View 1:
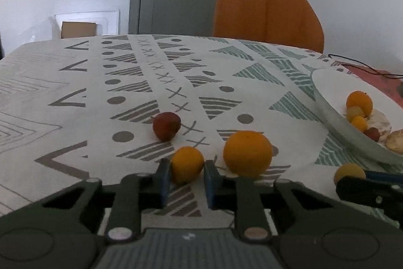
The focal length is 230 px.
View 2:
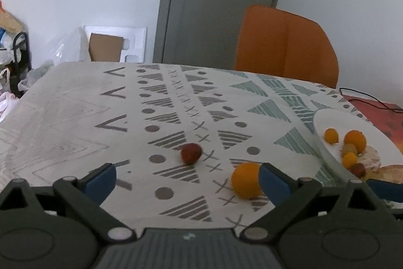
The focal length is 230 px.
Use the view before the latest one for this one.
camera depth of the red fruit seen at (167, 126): 19.2 cm
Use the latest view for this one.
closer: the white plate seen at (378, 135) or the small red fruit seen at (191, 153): the small red fruit
